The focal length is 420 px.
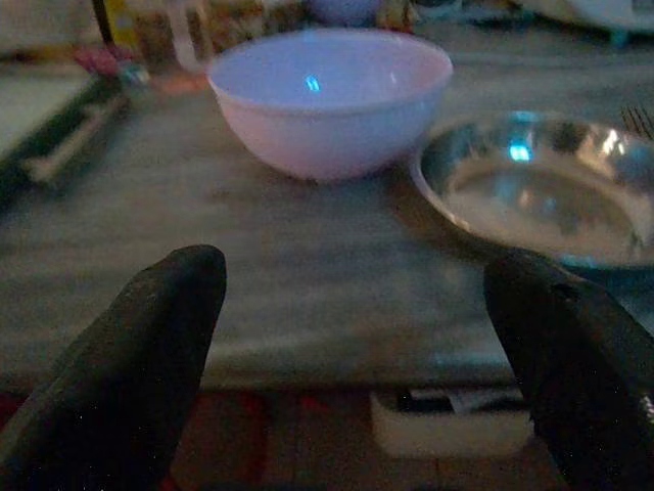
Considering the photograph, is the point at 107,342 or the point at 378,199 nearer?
the point at 107,342

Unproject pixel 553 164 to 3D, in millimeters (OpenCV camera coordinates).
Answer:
(132, -51, 243)

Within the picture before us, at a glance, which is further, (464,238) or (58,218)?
(58,218)

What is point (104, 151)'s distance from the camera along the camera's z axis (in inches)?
11.64

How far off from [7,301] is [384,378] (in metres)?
0.176

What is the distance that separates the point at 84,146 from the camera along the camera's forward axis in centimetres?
27.8

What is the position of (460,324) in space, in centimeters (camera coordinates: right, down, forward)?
(5.4, 3.2, 17.3)

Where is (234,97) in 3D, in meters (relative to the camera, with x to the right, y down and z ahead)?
(-0.047, -0.074, 0.201)

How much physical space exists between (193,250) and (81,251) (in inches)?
6.20

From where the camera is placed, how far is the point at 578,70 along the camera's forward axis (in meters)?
0.393

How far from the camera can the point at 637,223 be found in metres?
0.206

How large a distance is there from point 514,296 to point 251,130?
16.4cm

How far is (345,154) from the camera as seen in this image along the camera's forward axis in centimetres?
20.9

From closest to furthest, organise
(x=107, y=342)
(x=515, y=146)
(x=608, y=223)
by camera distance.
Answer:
1. (x=107, y=342)
2. (x=608, y=223)
3. (x=515, y=146)

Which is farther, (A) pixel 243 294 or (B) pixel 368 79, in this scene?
(B) pixel 368 79

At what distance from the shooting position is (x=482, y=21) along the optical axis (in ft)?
1.699

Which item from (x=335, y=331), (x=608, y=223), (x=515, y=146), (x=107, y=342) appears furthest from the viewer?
(x=515, y=146)

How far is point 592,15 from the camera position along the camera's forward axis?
421 millimetres

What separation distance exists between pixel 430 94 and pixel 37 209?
23.4cm

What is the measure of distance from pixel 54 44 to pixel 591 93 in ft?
1.616

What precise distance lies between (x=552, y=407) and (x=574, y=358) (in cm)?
1.2

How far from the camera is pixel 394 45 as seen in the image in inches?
10.57

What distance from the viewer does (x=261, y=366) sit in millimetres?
164
